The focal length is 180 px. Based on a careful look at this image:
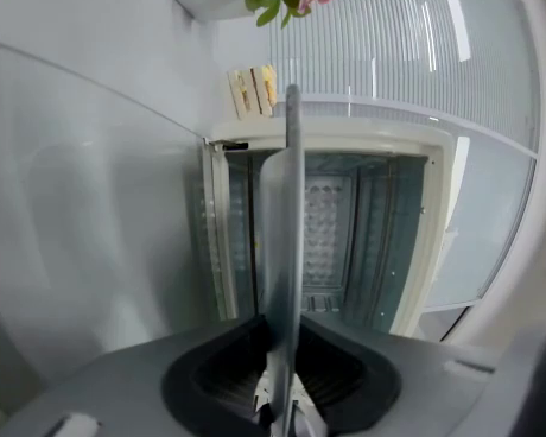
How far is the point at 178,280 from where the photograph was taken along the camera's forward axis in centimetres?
14.8

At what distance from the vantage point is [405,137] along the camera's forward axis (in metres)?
0.137

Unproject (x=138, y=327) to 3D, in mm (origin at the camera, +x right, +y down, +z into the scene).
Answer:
(-95, 76, 95)

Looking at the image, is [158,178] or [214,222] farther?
[214,222]

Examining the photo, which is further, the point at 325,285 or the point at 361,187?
the point at 325,285

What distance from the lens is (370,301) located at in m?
0.244

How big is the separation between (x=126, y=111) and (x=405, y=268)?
0.296 meters

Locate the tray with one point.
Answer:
[285, 226]

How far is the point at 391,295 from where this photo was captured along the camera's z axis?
7.95 inches

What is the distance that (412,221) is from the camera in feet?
0.562

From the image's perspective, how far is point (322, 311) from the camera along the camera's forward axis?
0.361 meters

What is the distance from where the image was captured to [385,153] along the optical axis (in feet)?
0.512

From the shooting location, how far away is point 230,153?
0.565 ft

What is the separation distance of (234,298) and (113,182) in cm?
16.8

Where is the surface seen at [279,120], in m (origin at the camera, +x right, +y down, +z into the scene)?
(0.006, -0.089, 0.152)

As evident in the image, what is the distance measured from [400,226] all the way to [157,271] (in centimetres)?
26.0

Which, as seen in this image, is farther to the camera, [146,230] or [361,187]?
[361,187]

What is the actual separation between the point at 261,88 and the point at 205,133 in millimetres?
138
